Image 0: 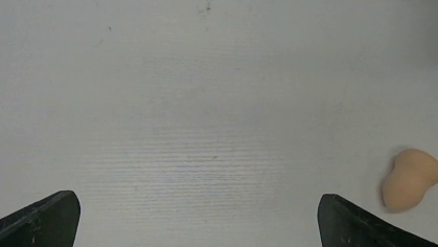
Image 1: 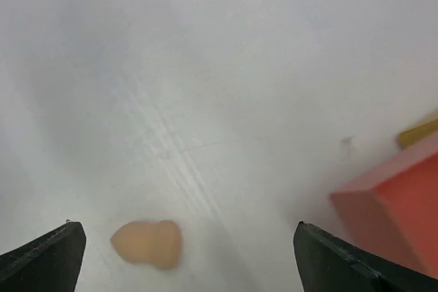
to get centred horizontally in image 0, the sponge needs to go left.
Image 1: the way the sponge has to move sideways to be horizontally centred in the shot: right.
